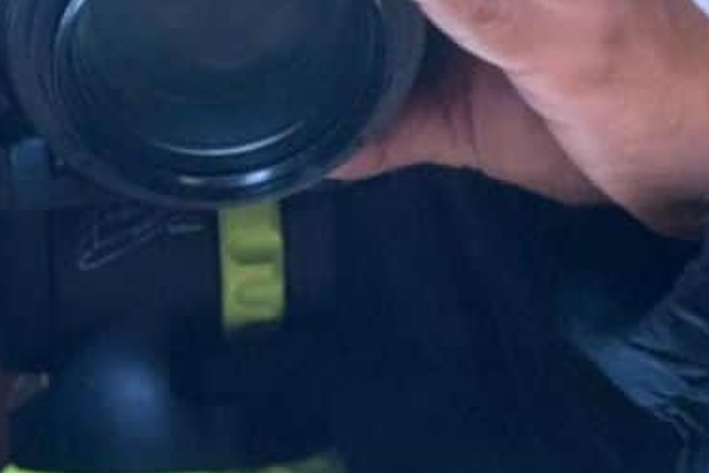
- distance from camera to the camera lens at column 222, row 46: 38 inches.
